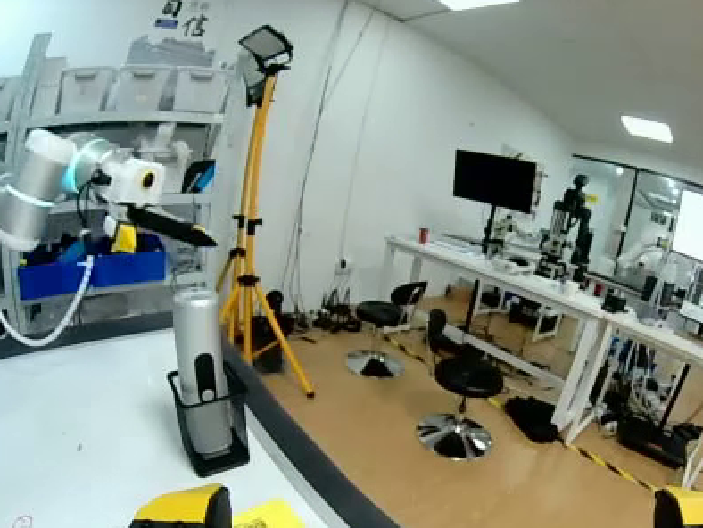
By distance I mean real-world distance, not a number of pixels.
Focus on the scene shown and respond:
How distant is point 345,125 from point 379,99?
0.414 m

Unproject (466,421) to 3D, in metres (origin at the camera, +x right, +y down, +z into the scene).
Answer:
(0.557, 0.784, 1.689)

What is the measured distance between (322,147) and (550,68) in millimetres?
2386

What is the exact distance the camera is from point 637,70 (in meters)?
2.285

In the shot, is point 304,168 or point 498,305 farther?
point 498,305

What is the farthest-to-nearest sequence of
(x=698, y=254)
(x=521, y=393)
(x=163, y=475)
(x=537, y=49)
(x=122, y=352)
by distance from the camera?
(x=537, y=49), (x=521, y=393), (x=698, y=254), (x=122, y=352), (x=163, y=475)

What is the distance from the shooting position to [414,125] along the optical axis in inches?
128.04

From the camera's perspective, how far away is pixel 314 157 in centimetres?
278.2

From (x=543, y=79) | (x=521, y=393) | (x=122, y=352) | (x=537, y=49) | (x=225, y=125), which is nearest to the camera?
(x=122, y=352)

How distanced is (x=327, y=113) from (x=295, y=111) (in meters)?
0.272

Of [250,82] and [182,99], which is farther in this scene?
[250,82]

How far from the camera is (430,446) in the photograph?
1.540m

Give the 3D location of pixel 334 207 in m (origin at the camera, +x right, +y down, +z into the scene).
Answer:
(-0.144, -0.446, 2.983)

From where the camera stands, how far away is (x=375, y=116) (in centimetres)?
299.2

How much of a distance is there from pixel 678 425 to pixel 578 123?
13.482 ft

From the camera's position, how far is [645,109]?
2904mm

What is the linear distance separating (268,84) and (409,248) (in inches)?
53.20

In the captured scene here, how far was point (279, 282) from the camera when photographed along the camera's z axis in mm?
2832

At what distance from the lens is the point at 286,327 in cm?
252.4

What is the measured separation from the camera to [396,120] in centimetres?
312.8

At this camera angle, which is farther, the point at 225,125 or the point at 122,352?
the point at 225,125

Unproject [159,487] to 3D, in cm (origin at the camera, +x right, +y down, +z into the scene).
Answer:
(-22.7, 22.2, 32.0)

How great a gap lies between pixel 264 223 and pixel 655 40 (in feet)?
10.487
